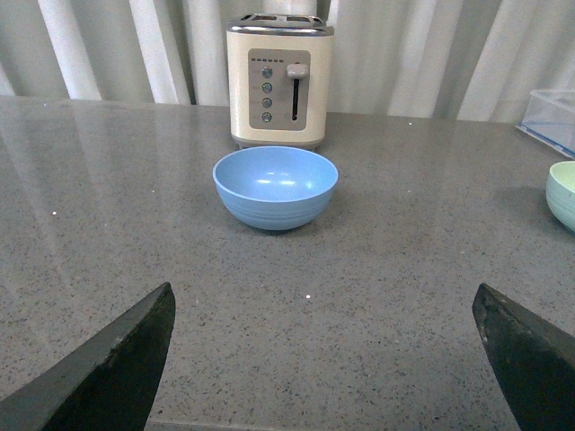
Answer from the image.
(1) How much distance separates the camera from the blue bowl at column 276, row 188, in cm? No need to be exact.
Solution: 44 centimeters.
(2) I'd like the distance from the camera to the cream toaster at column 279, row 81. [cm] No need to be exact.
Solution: 49 centimeters.
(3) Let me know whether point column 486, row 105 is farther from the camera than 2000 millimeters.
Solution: Nope.
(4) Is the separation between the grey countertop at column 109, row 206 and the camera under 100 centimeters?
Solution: Yep.
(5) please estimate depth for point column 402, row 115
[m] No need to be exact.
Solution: 0.77 meters.
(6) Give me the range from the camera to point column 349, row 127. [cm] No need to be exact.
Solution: 71 centimeters.
